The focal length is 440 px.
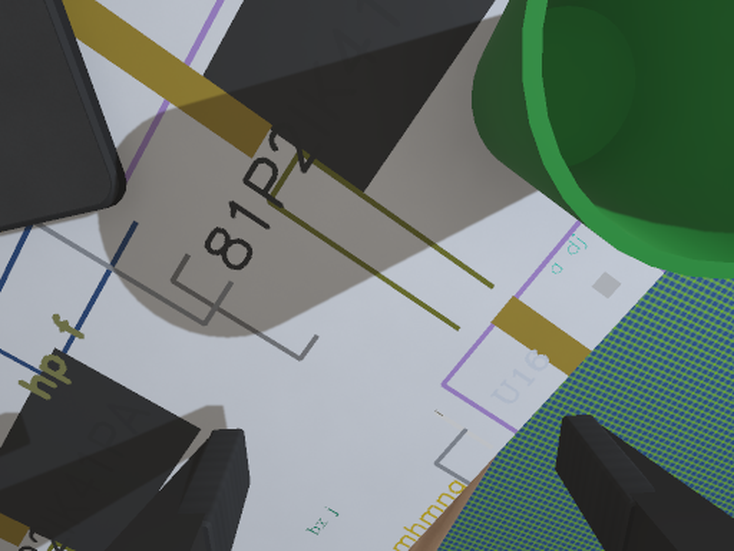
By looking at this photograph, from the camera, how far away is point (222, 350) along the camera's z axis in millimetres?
173

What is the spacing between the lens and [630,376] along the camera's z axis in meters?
1.10

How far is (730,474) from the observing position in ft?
3.90

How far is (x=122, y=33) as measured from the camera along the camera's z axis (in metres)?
0.14

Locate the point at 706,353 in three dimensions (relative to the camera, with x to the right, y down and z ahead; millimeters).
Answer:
(841, 194, 1087)

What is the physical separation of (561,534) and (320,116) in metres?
1.47

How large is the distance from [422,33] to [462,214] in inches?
2.38

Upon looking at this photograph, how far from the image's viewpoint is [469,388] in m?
0.18

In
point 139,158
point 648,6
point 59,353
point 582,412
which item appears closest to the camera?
point 648,6

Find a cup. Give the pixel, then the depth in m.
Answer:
[621, 121], 0.145 m

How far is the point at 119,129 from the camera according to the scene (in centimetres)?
14.9

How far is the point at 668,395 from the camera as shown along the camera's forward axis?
112.0 cm

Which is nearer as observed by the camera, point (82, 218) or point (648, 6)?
point (648, 6)

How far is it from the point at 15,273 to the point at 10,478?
0.10 meters

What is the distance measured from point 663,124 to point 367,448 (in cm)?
15.7

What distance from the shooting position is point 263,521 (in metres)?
0.20

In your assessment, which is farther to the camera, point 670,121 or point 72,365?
point 72,365

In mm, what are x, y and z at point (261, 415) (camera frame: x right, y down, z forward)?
(-43, 58, 181)
